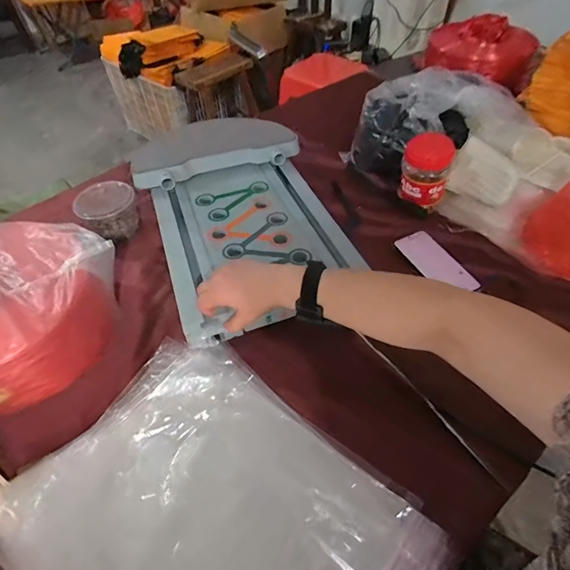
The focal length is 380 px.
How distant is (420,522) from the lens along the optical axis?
0.406 metres

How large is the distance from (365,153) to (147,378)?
71.0cm

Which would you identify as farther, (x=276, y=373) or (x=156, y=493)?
(x=276, y=373)

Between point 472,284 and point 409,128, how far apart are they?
387 millimetres

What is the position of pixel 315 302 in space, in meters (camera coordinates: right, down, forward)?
(0.037, 0.022, 0.459)

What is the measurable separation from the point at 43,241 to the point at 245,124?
53.7 centimetres

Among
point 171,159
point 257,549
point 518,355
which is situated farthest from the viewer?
point 171,159

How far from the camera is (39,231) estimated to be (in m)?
0.623

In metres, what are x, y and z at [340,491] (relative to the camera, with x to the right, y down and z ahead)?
(0.064, 0.239, 0.438)

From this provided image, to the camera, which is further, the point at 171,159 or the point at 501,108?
the point at 171,159

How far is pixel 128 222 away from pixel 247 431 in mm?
528

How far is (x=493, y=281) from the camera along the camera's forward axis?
677mm

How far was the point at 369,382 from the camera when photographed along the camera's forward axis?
1.814 feet

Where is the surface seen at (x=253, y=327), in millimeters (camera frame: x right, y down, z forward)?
(-49, 67, 597)

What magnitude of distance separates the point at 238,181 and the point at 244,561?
65.9cm

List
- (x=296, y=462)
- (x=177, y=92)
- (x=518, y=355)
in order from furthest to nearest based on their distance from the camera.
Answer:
(x=177, y=92) → (x=296, y=462) → (x=518, y=355)

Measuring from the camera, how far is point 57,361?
21.23 inches

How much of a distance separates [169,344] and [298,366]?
195mm

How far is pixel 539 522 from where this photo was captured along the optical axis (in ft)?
3.087

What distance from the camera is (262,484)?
44.7 cm

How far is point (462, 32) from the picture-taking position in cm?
128.4

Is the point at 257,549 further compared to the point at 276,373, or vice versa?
the point at 276,373

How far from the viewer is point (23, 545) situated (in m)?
0.381
